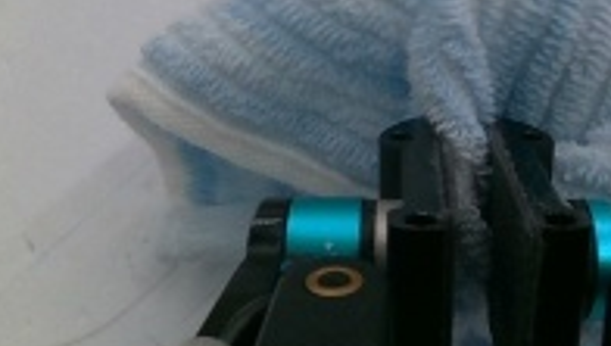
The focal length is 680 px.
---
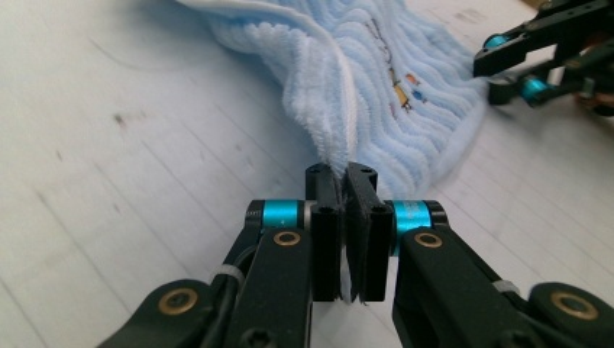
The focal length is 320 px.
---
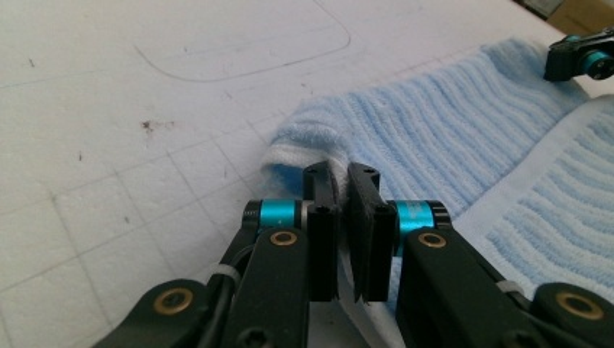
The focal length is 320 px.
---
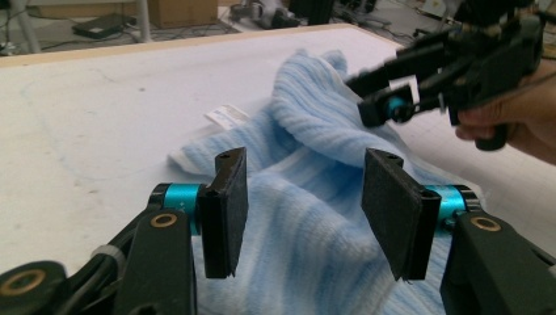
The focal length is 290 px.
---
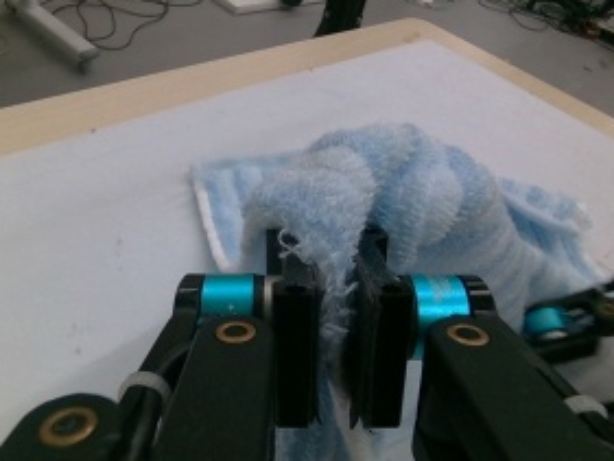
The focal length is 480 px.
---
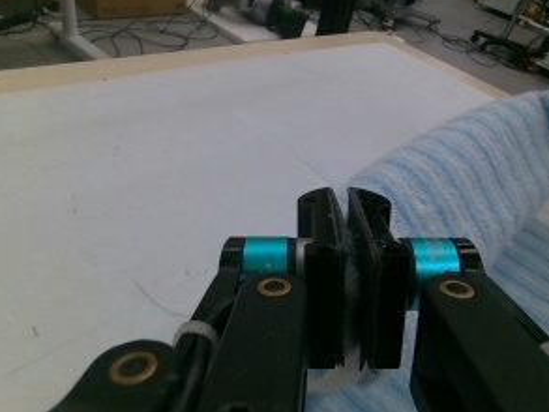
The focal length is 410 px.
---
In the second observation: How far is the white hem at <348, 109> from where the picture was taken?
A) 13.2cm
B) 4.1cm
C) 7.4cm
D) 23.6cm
A
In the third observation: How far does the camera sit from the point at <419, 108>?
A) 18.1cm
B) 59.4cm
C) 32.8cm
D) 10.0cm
A
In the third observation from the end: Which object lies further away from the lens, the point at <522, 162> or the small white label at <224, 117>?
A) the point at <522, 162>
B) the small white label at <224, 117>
A
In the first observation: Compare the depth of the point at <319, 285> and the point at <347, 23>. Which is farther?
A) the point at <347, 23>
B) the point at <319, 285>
A
